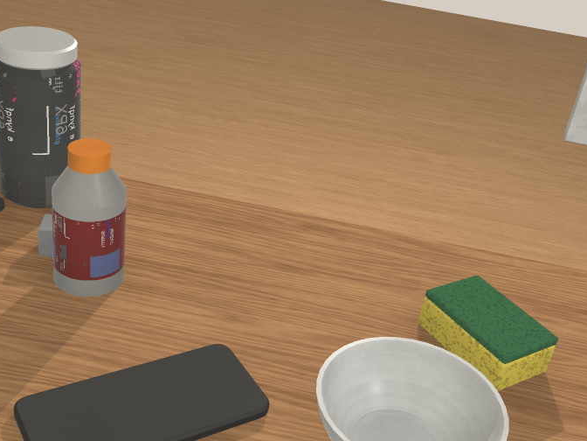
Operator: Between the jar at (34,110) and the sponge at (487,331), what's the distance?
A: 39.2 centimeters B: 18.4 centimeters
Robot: A
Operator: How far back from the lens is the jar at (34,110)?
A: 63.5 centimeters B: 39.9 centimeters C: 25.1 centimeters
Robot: A
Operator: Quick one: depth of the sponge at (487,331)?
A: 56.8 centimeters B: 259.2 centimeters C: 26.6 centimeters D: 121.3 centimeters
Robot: A
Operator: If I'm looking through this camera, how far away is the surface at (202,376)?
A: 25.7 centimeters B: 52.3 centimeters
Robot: B
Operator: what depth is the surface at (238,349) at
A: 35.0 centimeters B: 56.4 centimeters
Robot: B
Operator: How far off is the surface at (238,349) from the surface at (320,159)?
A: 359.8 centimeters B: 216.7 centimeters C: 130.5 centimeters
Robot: B
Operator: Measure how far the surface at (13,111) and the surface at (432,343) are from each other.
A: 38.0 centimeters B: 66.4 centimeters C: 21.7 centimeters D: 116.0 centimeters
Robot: A
